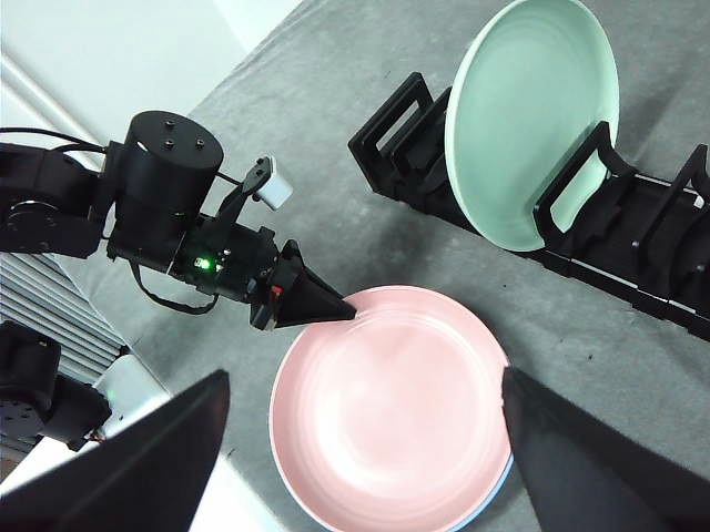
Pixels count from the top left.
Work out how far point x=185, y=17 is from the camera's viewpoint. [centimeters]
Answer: 146.1
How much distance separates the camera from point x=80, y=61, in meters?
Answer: 1.337
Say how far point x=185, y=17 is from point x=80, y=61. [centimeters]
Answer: 32.2
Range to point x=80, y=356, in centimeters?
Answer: 166.8
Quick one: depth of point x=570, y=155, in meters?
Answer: 0.461
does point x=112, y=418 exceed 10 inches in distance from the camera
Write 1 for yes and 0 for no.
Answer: 1
